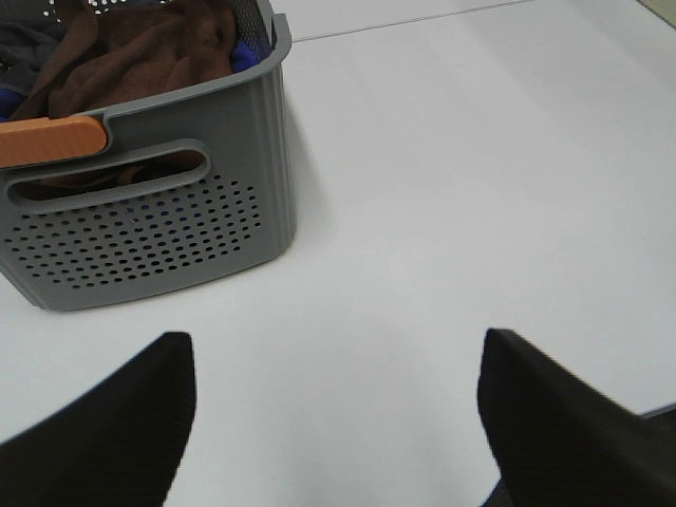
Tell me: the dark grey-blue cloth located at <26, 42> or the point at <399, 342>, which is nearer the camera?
It looks like the point at <399, 342> is nearer.
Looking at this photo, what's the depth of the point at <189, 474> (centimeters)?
34.7 cm or so.
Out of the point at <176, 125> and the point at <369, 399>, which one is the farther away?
Looks like the point at <369, 399>.
